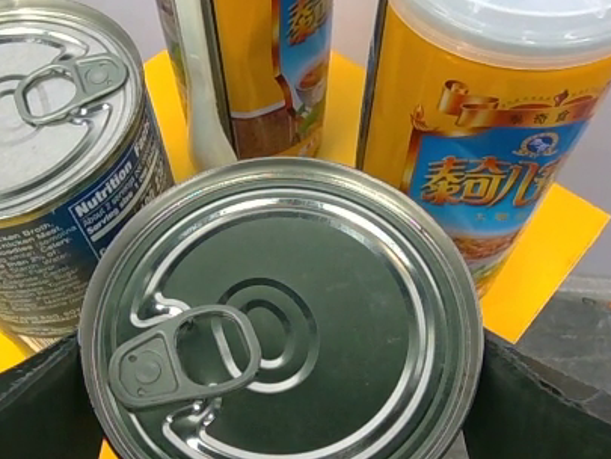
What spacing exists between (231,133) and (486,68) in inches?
5.13

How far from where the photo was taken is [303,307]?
119mm

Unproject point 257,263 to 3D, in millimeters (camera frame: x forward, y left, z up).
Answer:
(123, 10, -7)

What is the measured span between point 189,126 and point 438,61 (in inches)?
4.94

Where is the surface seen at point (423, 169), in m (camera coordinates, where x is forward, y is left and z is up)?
(0.173, -0.034, 0.017)

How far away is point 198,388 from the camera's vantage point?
10.8cm

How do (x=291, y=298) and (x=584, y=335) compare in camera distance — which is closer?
(x=291, y=298)

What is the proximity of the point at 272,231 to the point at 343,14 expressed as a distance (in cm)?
32.7

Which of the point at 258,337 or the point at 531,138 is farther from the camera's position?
the point at 531,138

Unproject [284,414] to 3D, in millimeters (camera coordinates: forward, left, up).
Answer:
(108, 4, -35)

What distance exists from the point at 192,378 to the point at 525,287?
0.595 feet

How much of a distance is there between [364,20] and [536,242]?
0.22 metres

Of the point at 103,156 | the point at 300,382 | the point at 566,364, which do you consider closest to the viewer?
the point at 300,382

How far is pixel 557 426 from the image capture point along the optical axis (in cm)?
9.1

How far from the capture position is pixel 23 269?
6.08 inches

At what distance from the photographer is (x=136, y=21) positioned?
44.8 centimetres

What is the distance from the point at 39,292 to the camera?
6.50 inches

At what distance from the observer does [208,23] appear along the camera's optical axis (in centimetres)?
20.1

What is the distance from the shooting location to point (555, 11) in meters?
0.13

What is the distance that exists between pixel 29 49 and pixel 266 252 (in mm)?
104

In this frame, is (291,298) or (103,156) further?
(103,156)

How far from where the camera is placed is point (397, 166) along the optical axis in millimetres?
179

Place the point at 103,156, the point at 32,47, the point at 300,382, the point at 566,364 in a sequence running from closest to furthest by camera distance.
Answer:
the point at 300,382 → the point at 103,156 → the point at 32,47 → the point at 566,364
